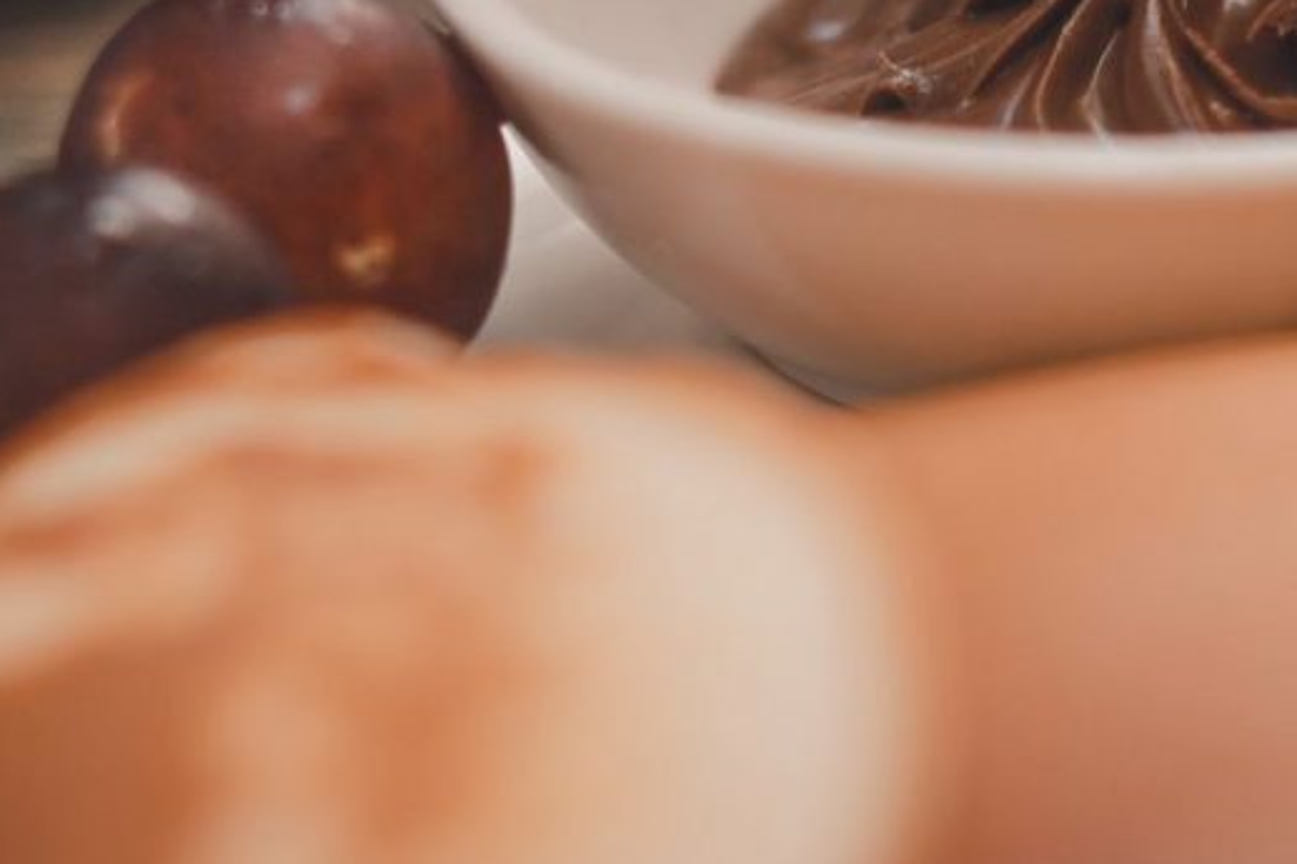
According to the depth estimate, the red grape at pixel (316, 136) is 0.228 m from the camera.
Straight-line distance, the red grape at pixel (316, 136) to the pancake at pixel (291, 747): 0.067 m.
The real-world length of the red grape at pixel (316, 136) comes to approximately 0.026 m.
